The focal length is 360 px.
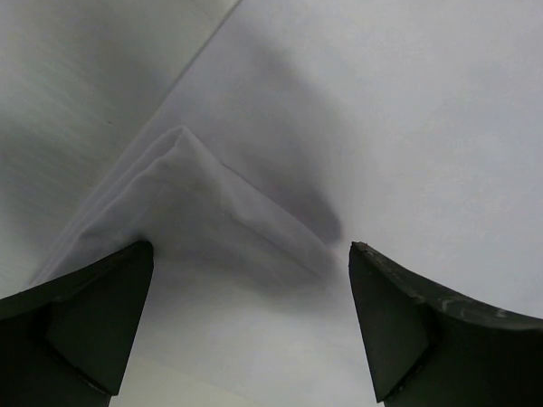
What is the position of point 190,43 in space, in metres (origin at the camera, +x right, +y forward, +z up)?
(-0.026, 0.113, 0.051)

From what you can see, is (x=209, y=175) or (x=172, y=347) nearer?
(x=209, y=175)

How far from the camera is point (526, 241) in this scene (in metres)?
0.19

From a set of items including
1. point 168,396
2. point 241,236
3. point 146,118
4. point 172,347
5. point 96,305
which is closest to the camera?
point 96,305

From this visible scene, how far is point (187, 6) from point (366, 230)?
0.378 feet

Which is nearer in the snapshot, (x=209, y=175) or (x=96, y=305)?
(x=96, y=305)

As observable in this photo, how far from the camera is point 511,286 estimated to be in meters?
0.20

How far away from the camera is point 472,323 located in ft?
0.21

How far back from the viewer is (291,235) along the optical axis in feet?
0.51

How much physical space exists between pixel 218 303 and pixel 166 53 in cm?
11.4

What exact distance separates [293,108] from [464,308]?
84mm

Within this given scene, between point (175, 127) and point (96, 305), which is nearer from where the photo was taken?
point (96, 305)

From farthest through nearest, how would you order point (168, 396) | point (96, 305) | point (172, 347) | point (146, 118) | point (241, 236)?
point (168, 396), point (172, 347), point (241, 236), point (146, 118), point (96, 305)

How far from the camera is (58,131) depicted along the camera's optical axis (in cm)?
12.0

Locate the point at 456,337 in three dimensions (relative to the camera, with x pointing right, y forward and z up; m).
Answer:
(0.035, 0.067, -0.025)

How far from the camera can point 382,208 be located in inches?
6.28

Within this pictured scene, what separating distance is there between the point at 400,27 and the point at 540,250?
0.15 m

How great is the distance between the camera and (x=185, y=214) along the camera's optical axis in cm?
14.1

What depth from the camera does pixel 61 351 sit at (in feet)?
0.27

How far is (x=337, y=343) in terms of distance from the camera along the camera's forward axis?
0.20m

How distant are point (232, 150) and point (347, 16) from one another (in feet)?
0.20

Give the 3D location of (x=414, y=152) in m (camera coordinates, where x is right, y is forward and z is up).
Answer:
(0.058, 0.148, 0.021)

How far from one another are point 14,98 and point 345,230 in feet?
0.45
